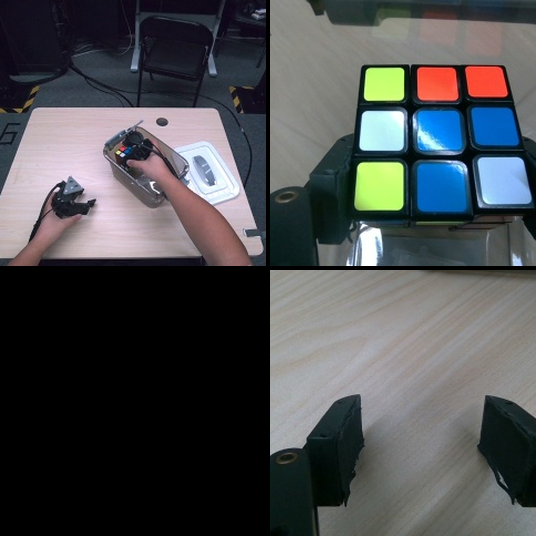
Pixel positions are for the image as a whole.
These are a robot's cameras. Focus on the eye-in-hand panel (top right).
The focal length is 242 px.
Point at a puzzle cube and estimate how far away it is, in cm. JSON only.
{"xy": [441, 139], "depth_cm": 8.2}
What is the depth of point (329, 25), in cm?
20.6
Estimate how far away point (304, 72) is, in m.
0.194
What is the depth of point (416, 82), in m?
0.091
